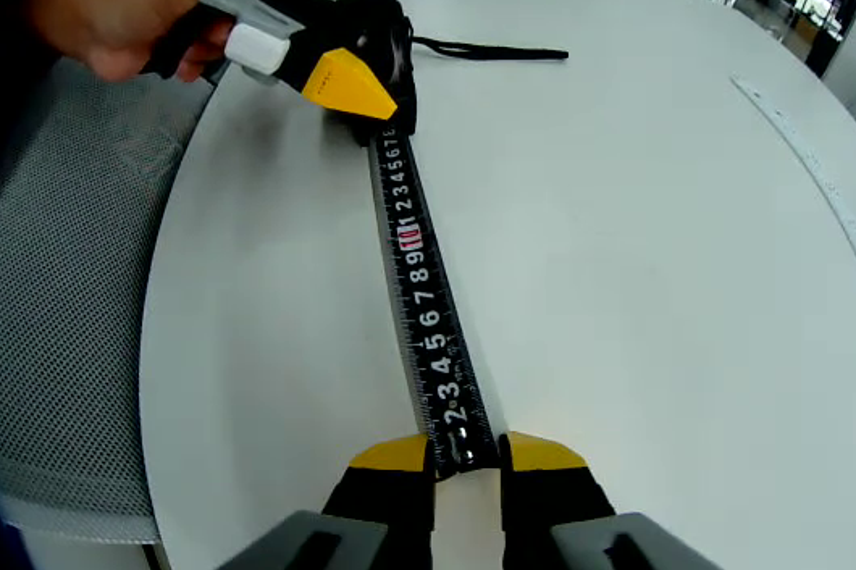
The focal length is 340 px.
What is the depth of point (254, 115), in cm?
22.4
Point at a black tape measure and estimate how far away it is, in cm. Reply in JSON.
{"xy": [441, 377], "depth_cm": 12.1}
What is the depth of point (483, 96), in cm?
21.5
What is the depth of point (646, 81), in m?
0.234
